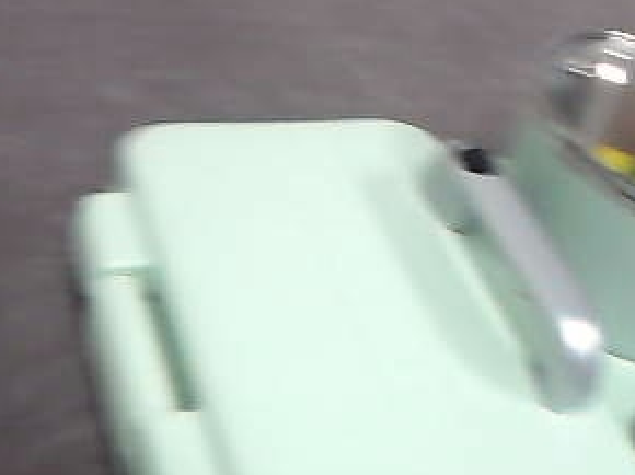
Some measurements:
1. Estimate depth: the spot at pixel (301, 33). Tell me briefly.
That's 74.4 centimetres.
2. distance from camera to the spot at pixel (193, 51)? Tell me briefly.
The spot at pixel (193, 51) sits about 69.8 centimetres away.
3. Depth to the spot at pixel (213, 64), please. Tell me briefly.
I'd say 69.1 centimetres.
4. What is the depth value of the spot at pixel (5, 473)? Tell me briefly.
43.1 centimetres from the camera.
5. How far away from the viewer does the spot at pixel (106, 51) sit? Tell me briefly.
67.7 centimetres or so.
